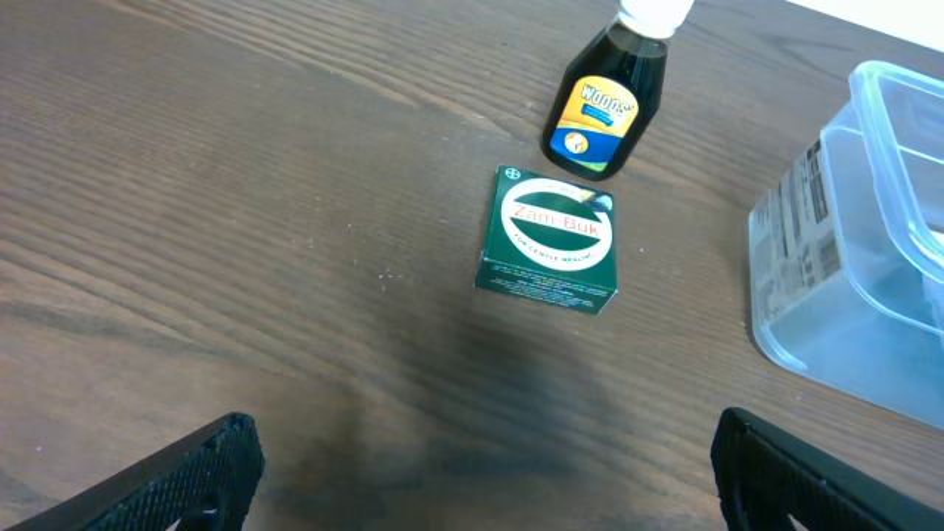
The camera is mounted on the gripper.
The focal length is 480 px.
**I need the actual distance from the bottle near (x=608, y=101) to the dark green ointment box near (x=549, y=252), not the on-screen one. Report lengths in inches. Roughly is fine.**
4

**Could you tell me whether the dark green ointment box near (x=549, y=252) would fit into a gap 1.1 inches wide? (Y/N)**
N

